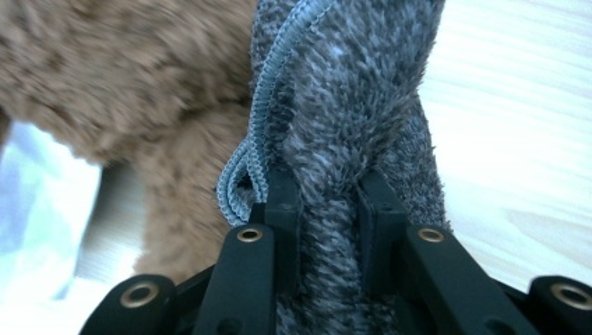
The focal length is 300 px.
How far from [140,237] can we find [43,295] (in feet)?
0.16

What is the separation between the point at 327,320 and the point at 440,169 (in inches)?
4.81

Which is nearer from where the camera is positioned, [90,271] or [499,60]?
[90,271]

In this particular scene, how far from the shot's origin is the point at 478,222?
161 mm

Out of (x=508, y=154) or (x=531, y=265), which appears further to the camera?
(x=508, y=154)

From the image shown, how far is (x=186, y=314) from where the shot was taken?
0.06 meters

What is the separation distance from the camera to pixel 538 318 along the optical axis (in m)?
0.06

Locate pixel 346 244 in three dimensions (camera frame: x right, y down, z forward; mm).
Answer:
(14, 21, 83)

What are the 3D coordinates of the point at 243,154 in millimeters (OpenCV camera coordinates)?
(-17, -4, 101)

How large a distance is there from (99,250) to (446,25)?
0.25 meters

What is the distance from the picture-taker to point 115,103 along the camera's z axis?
0.12 m

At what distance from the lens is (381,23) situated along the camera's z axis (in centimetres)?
7.5

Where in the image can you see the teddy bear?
(105, 84)

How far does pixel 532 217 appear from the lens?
163 mm

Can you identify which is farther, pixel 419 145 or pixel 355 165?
pixel 419 145

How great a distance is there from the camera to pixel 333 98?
0.08m

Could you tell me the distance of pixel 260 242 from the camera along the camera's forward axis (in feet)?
0.22

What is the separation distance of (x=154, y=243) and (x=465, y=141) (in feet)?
0.58
